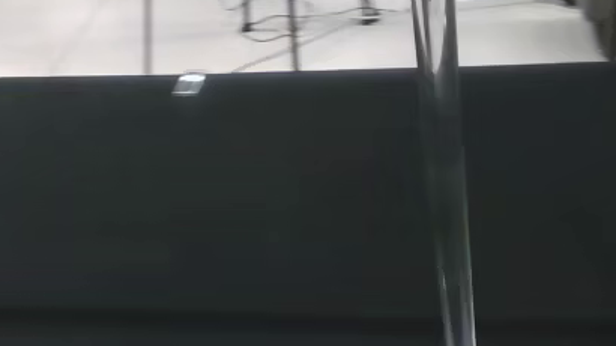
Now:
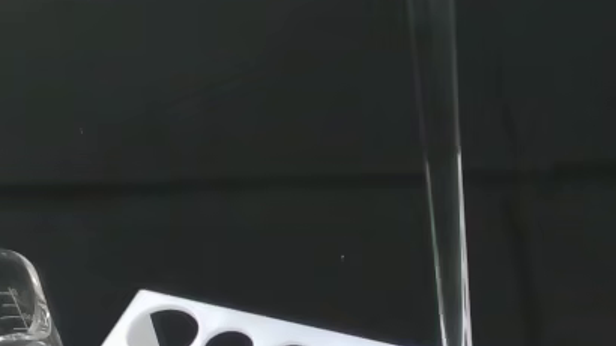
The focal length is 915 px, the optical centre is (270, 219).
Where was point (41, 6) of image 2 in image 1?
[128, 115]
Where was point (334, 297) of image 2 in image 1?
out of view
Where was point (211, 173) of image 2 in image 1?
[299, 307]
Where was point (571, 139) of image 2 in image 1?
out of view
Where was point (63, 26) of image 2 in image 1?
[150, 137]
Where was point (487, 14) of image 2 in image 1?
[579, 145]
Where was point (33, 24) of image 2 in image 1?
[120, 134]
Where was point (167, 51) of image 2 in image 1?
[253, 170]
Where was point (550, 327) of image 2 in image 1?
out of view
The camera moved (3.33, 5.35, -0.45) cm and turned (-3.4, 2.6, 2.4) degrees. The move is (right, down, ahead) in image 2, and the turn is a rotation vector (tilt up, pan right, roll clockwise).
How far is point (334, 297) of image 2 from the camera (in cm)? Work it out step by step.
In image 1: out of view, so can't triangulate
Depth: about 52.5 cm
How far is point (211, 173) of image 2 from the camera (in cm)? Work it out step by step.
In image 1: (299, 307)
Lens distortion: small
Without the rotation = (299, 307) rotated by (3.4, -2.6, -2.4) degrees = (260, 252)
Disparity in y = 252 - 173 = 79 px
Pixels from centre = 252 - 219 = 33 px
Depth = (focal length * move down - pixels from centre * move ahead) / disparity = (915 * 5.35 - 33 * (-0.45)) / 79 = (4895.25 - (-14.85)) / 79 = 4910.1 / 79 = 62.2 cm
